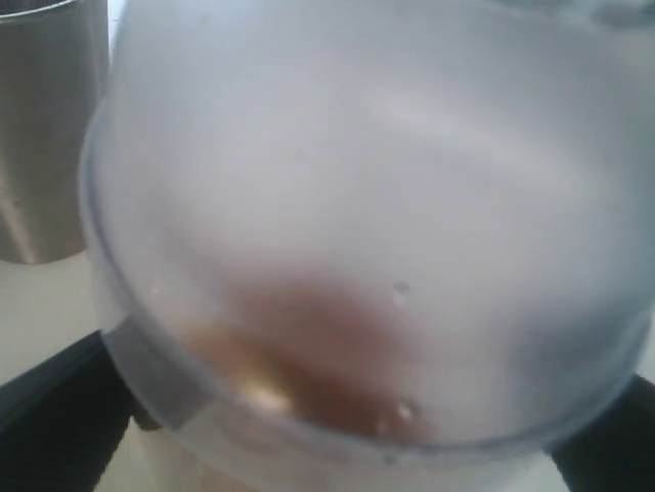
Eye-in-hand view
(1) How far into the scene is the steel tumbler at (45, 133), counting from the camera? Give it in cm. Reply in plain English.
Solution: Depth: 17.1 cm.
(2) Which sits in front relative to the camera, the spot at pixel (14, 397) or the spot at pixel (32, 256)? Reply in plain English.
Solution: The spot at pixel (14, 397) is closer.
(3) Tell me how far into the scene the spot at pixel (63, 101) sits, measured from the camera. Give it in cm. Reply in plain English.
Solution: Approximately 16.8 cm.
(4) Find the distance between the spot at pixel (54, 23) and the camera. Give it in cm. Reply in plain English.
Solution: I'd estimate 14.6 cm.
(5) Figure out the depth difference between the spot at pixel (27, 308) and the closer spot at pixel (90, 395)
Give it in cm. Reply in plain English.
Solution: 10.6 cm, approximately.
(6) I'd like the distance from the camera to the spot at pixel (80, 89). Give it in cm. Reply in plain English.
Solution: The depth is 17.2 cm.
